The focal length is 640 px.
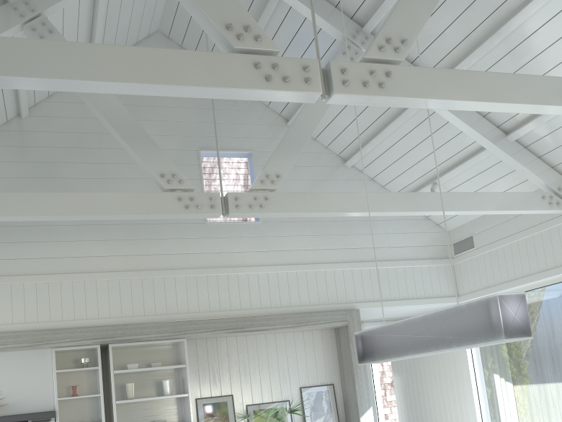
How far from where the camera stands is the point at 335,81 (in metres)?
3.80

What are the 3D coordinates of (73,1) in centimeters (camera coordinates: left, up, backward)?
(190, 191, -607)

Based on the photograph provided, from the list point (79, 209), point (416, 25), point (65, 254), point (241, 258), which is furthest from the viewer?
point (241, 258)

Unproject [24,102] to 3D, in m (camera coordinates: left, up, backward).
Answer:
(2.96, 1.24, -7.48)

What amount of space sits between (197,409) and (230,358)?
31.1 inches

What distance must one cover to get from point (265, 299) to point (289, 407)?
148 centimetres

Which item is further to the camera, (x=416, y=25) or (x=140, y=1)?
(x=140, y=1)

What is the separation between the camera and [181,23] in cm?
844

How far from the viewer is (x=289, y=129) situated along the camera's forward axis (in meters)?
6.32

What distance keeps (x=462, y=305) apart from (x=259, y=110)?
5468 millimetres

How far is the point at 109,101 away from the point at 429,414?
22.7ft

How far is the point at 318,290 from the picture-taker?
8435 millimetres

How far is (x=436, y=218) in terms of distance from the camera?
9266mm

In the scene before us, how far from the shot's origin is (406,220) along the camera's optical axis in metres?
9.22

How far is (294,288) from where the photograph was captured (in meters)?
8.33

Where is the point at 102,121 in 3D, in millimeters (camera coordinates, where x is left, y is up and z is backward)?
(1598, 791, -5794)

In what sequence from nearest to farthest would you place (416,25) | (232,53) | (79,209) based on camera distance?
(232,53), (416,25), (79,209)

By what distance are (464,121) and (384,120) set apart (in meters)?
1.22

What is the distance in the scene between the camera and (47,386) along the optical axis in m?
7.05

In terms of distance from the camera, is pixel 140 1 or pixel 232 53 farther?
pixel 140 1

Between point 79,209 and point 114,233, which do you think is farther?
point 114,233

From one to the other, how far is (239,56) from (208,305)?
4.74m

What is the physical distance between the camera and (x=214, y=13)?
3.66 metres
